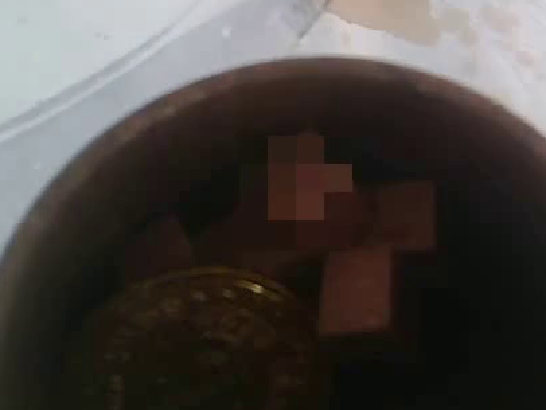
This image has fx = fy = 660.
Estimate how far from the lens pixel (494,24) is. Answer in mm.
550 millimeters.
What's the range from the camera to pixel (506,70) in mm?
539 millimeters.
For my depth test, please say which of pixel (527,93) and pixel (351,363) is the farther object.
Pixel (527,93).
